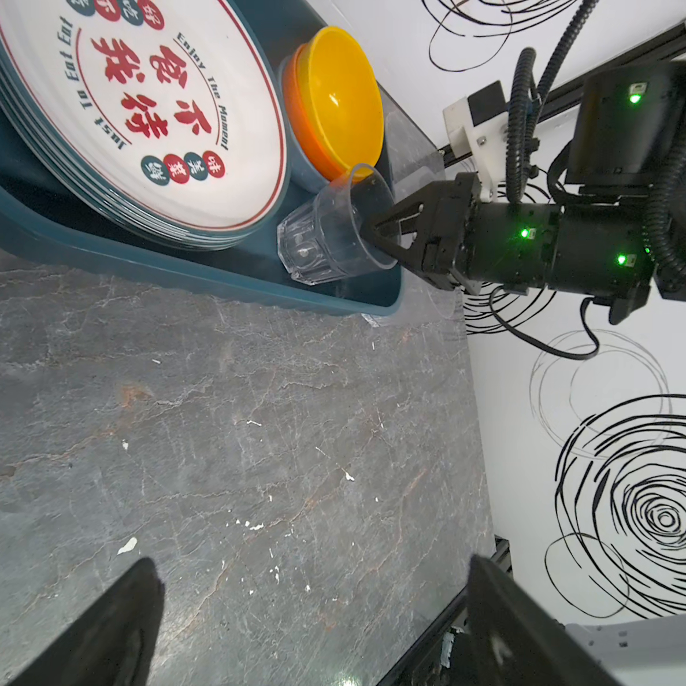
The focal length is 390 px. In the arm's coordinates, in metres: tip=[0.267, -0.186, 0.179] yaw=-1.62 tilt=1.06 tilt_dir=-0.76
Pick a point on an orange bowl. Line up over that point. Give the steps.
Orange bowl: at (302, 128)
Spot straight below the gripper: (59, 516)
Error right in the image ≈ 0.122 m
Error up in the image ≈ 0.277 m
Image right, in the arm's axes = (cos(yaw), sin(yaw)) = (cos(-1.62), sin(-1.62)) = (-0.049, -0.999)
Image up, in the arm's axes = (-sin(yaw), cos(yaw)) = (0.999, -0.049)
Move = error right · image right + error up · image up = 0.122 · (-0.049, -0.999) + 0.277 · (0.999, -0.049) = (0.271, -0.135) m
Target = tip + move = (0.267, -0.186) + (0.271, -0.135) = (0.538, -0.321) m
Distance to move = √(0.271² + (-0.135)²) = 0.303 m
Already lined up (within 0.02 m)? 0.303 ≥ 0.02, so no
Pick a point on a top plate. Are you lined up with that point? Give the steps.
Top plate: at (144, 78)
Spot straight below the gripper: (59, 516)
Error right in the image ≈ 0.003 m
Error up in the image ≈ 0.248 m
Image right, in the arm's axes = (cos(yaw), sin(yaw)) = (cos(-1.62), sin(-1.62)) = (-0.049, -0.999)
Image up, in the arm's axes = (-sin(yaw), cos(yaw)) = (0.999, -0.049)
Move = error right · image right + error up · image up = 0.003 · (-0.049, -0.999) + 0.248 · (0.999, -0.049) = (0.248, -0.015) m
Target = tip + move = (0.267, -0.186) + (0.248, -0.015) = (0.515, -0.201) m
Distance to move = √(0.248² + (-0.015)²) = 0.248 m
Lined up (within 0.02 m)? 0.248 ≥ 0.02, so no
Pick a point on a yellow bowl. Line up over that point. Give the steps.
Yellow bowl: at (340, 97)
Spot straight below the gripper: (59, 516)
Error right in the image ≈ 0.174 m
Error up in the image ≈ 0.348 m
Image right, in the arm's axes = (cos(yaw), sin(yaw)) = (cos(-1.62), sin(-1.62)) = (-0.049, -0.999)
Image up, in the arm's axes = (-sin(yaw), cos(yaw)) = (0.999, -0.049)
Move = error right · image right + error up · image up = 0.174 · (-0.049, -0.999) + 0.348 · (0.999, -0.049) = (0.339, -0.191) m
Target = tip + move = (0.267, -0.186) + (0.339, -0.191) = (0.606, -0.377) m
Distance to move = √(0.339² + (-0.191)²) = 0.389 m
Already lined up (within 0.02 m)? 0.389 ≥ 0.02, so no
